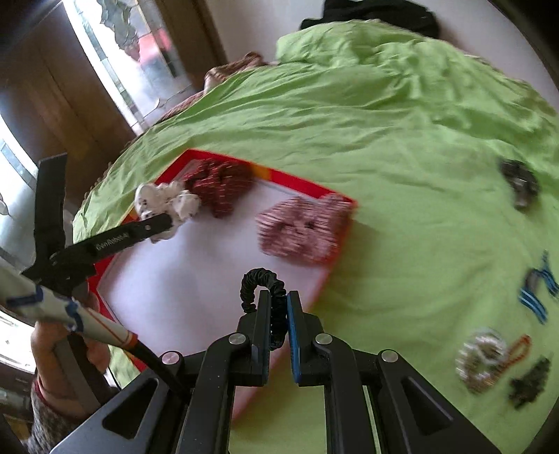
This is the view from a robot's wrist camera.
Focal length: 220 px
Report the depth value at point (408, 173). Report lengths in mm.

About 245 millimeters.

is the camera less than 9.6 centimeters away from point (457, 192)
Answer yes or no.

No.

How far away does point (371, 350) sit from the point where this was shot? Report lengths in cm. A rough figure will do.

About 16 centimeters.

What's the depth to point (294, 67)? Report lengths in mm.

About 407 millimeters.

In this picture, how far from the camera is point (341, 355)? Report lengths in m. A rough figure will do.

About 0.06 meters.

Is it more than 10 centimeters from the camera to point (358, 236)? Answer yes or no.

Yes.

